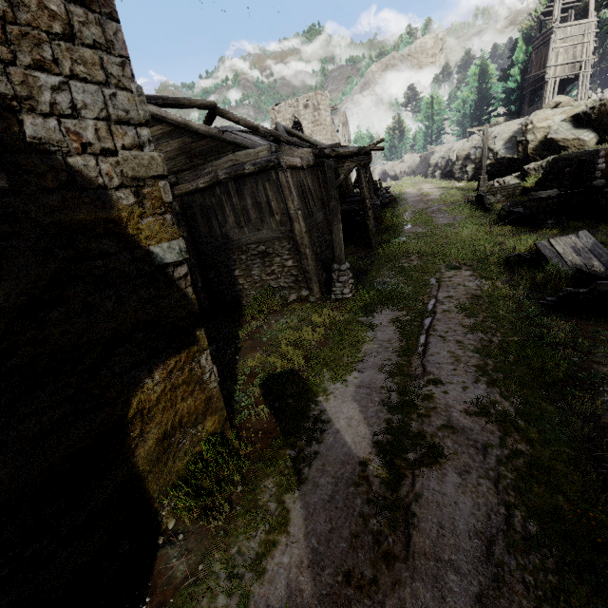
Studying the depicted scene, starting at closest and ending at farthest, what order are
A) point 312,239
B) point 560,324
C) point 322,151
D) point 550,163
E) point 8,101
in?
point 8,101
point 560,324
point 312,239
point 322,151
point 550,163

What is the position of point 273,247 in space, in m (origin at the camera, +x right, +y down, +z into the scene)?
(-1.21, -2.21, 11.89)

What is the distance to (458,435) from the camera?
538 cm

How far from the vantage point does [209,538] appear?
4.78 meters

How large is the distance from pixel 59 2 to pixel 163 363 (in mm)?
4691

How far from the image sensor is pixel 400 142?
71750 millimetres

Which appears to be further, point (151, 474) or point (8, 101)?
point (151, 474)

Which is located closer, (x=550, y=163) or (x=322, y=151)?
(x=322, y=151)

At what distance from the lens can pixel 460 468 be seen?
485cm

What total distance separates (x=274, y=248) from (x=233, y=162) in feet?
11.2

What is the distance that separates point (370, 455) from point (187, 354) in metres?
3.68

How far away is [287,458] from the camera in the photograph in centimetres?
566

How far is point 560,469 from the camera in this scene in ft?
15.3

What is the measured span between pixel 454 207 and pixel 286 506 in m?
20.6

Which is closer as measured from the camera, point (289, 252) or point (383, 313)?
point (383, 313)

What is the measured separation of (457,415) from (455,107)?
69641mm

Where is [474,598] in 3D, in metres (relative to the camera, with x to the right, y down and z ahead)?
(1.97, 3.39, 3.50)

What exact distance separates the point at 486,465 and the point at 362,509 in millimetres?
2090

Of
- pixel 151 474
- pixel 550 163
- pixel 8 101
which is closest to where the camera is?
pixel 8 101

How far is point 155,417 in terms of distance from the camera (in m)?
4.81

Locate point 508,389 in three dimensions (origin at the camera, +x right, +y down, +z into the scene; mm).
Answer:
(4056, 1685, 6023)

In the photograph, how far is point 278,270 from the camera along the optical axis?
39.8 ft

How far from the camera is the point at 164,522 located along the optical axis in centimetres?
504
